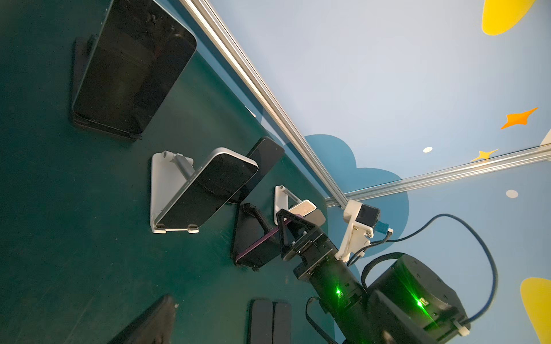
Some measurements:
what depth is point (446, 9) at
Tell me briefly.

Point (446, 9) appears at a camera distance of 0.347 m.

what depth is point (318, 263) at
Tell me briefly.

Point (318, 263) appears at a camera distance of 0.250 m.

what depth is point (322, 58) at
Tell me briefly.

Point (322, 58) appears at a camera distance of 0.428 m.

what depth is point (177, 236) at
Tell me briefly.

Point (177, 236) appears at a camera distance of 0.292 m.

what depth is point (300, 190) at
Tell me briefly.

Point (300, 190) appears at a camera distance of 0.682 m.

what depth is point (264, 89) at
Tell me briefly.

Point (264, 89) appears at a camera distance of 0.447 m.

